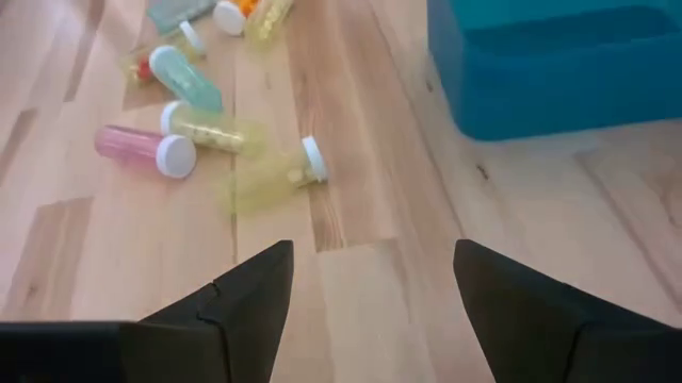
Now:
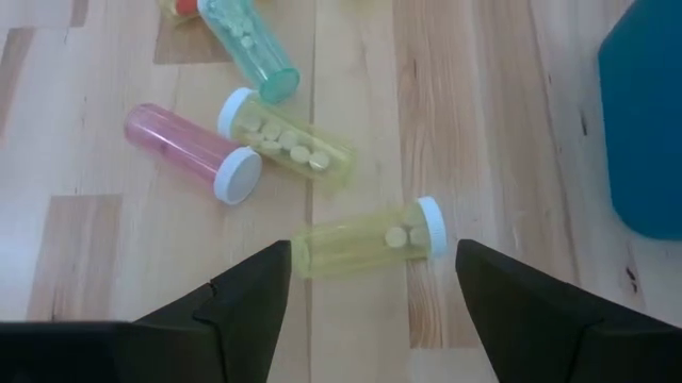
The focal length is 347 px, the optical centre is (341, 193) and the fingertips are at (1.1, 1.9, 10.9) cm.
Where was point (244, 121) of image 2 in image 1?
[179, 121]
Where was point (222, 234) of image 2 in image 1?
[168, 204]
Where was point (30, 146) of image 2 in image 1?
[25, 178]
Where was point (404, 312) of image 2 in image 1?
[309, 227]
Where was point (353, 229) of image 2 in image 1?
[265, 178]
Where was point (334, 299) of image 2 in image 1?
[254, 226]
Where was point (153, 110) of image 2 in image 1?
[115, 129]
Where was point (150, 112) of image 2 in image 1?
[113, 131]
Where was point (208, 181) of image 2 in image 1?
[152, 161]
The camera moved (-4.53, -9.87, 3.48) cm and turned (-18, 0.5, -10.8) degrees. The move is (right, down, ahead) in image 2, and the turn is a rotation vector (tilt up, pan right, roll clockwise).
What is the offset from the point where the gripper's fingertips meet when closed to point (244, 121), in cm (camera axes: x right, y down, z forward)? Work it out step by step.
Match in image 1: (179, 121)
Lens distortion: small
With the camera's turn undone = (179, 121) rotated by (18, -0.5, 10.8) degrees = (182, -41)
Parallax in y = -41 − 121 = -162 px
Pixels from centre = -41 − 193 = -234 px
Depth = (focal length × move down − pixels from centre × move ahead) ÷ parallax = (347 × (-9.87) − (-234) × 3.48) ÷ (-162) = (-3424.89 − (-814.32)) ÷ (-162) = -2610.57 ÷ (-162) = 16.1 cm
Right of the camera = (x − centre x) × depth ÷ focal length = (244 − 341) × 16.1 ÷ 347 = -4.5 cm
Down from the camera = (y − centre y) × depth ÷ focal length = (121 − 193) × 16.1 ÷ 347 = -3.3 cm
Offset = (right, down, depth) − fingertips = (-4.5, -3.3, 16.1) − (1.1, 1.9, 10.9) = (-5.6, -5.2, 5.2) cm
Between the fingers? no
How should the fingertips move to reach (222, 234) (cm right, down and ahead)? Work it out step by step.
Match in image 1: (168, 204)
Lens distortion: small
With the camera's turn undone = (168, 204) rotated by (18, -0.5, 10.8) degrees = (166, 57)
Parallax in y = 57 − 234 = -177 px
Pixels from centre = 57 − 193 = -136 px
Depth = (focal length × move down − pixels from centre × move ahead) ÷ parallax = (347 × (-9.87) − (-136) × 3.48) ÷ (-177) = (-3424.89 − (-473.28)) ÷ (-177) = -2951.61 ÷ (-177) = 16.7 cm
Right of the camera = (x − centre x) × depth ÷ focal length = (222 − 341) × 16.7 ÷ 347 = -5.7 cm
Down from the camera = (y − centre y) × depth ÷ focal length = (234 − 193) × 16.7 ÷ 347 = 2.0 cm
Offset = (right, down, depth) − fingertips = (-5.7, 2.0, 16.7) − (1.1, 1.9, 10.9) = (-6.8, 0.1, 5.8) cm
Between the fingers? no
